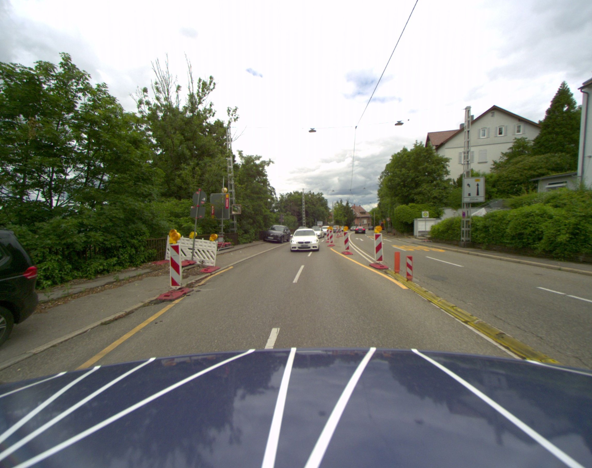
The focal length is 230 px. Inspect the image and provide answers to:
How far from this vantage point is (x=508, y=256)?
1198cm

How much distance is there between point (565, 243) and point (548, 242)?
0.89m

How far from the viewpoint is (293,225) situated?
143 ft

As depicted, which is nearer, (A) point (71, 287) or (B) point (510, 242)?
(A) point (71, 287)

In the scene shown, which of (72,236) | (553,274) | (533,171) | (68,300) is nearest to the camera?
(68,300)

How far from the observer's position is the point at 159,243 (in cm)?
961

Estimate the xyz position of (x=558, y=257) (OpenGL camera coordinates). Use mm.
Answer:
(10849, -981, -9850)

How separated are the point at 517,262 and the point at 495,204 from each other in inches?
809

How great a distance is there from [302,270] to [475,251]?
12.1 metres

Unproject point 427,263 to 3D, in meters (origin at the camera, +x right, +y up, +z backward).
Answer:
(5.77, -1.32, -10.44)

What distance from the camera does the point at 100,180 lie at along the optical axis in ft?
26.4

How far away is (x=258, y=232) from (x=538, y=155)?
34.8m

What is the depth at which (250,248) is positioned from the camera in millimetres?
16929

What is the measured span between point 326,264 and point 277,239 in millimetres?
11376

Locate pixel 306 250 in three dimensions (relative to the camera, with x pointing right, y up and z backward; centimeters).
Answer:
(65, -109, -1564)

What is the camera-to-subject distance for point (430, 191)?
2978 cm

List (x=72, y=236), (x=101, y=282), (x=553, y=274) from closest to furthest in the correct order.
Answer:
(x=72, y=236) < (x=101, y=282) < (x=553, y=274)

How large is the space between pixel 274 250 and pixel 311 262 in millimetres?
6333

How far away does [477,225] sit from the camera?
49.3 ft

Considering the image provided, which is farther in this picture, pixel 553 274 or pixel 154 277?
pixel 553 274

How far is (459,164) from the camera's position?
37225mm

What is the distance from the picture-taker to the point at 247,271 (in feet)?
30.6

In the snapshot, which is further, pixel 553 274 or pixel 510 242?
pixel 510 242
